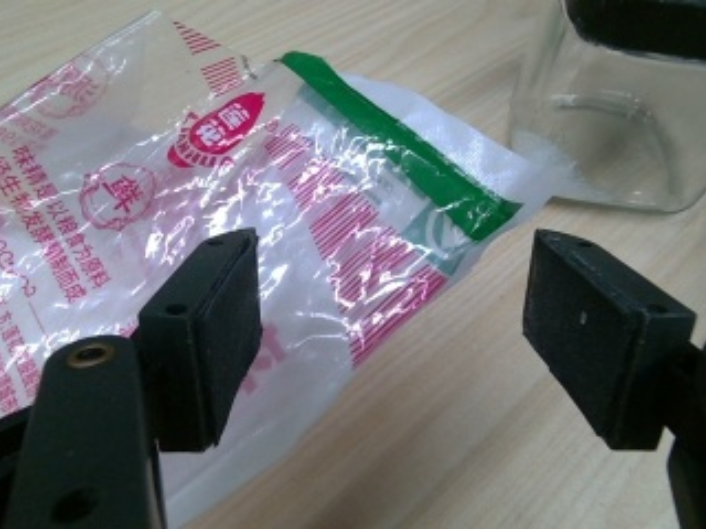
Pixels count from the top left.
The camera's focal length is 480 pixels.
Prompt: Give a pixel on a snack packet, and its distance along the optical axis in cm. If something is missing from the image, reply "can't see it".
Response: (x=170, y=208), 12 cm

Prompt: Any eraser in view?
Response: no

